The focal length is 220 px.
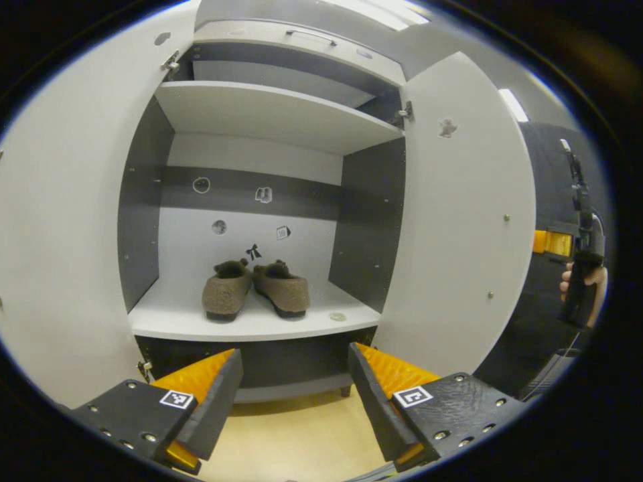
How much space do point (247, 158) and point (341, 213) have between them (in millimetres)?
318

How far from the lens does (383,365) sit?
110 millimetres

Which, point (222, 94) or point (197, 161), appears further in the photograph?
point (197, 161)

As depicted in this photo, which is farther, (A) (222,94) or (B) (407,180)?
(B) (407,180)

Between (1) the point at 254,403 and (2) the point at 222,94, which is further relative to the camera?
(1) the point at 254,403

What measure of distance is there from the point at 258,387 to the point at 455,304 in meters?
0.483

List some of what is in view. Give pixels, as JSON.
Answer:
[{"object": "shoe cabinet", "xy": [266, 114]}]

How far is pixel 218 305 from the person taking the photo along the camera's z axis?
12.52 inches

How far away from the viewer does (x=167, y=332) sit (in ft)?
0.823

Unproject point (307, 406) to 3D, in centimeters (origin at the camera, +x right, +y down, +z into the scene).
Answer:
(-1.1, 47.2, 38.4)

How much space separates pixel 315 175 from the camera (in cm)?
58.8

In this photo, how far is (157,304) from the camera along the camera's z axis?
1.039 ft

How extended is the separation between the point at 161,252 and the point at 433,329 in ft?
2.166

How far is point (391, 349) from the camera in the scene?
0.415m

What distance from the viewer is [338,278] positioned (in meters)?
0.623

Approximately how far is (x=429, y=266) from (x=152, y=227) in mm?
605

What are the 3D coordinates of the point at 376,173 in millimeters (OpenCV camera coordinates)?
(143, -192, 503)

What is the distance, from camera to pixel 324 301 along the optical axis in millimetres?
509
